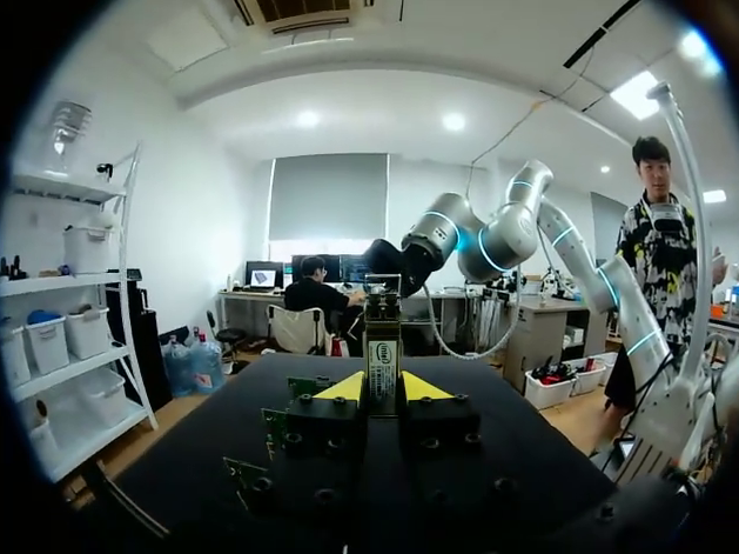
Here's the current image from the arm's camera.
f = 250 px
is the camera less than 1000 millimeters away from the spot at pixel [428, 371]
yes
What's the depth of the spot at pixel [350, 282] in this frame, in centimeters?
309.9 centimeters
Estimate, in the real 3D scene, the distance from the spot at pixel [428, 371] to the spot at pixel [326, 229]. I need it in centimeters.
282.3 centimeters
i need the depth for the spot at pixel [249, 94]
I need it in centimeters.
158.6 centimeters
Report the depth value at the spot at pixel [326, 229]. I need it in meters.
3.202 meters
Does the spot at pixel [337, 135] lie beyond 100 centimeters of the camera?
yes
